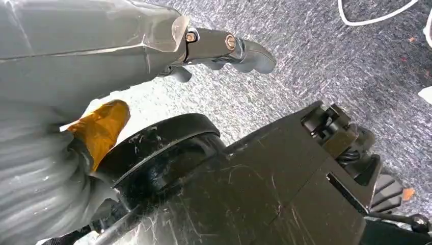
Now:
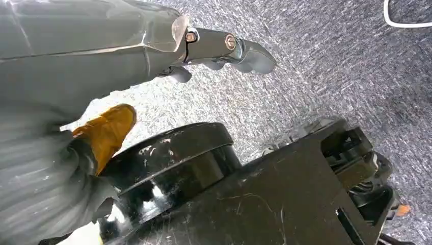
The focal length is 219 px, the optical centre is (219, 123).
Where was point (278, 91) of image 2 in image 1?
[263, 102]
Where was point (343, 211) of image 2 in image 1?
[333, 175]
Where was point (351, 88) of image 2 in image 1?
[329, 86]
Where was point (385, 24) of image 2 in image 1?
[345, 24]
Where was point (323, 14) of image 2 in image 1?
[288, 26]
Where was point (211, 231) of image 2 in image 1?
[206, 200]
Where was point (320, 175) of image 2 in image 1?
[305, 146]
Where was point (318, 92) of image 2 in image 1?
[300, 95]
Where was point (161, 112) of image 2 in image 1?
hidden
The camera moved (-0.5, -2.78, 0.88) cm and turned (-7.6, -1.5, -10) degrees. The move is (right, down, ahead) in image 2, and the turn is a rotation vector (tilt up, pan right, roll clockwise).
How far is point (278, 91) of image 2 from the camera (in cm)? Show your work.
In image 1: (263, 102)
Lens distortion: small
With the camera's turn undone = (263, 102) rotated by (7.6, 1.5, 10) degrees = (276, 81)
Parallax in y = 81 - 91 = -10 px
Pixels from centre = 81 - 123 = -42 px
Depth = (focal length * move down - pixels from centre * move ahead) / parallax = (219 * (-2.78) - (-42) * 0.88) / (-10) = (-608.82 - (-36.96)) / (-10) = -571.86 / (-10) = 57.2 cm
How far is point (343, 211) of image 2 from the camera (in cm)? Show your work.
In image 1: (333, 175)
Lens distortion: small
With the camera's turn undone = (333, 175) rotated by (7.6, 1.5, 10) degrees = (329, 165)
Parallax in y = 165 - 211 = -46 px
Pixels from centre = 165 - 123 = 42 px
Depth = (focal length * move down - pixels from centre * move ahead) / parallax = (219 * (-2.78) - 42 * 0.88) / (-46) = (-608.82 - 36.96) / (-46) = -645.78 / (-46) = 14.0 cm
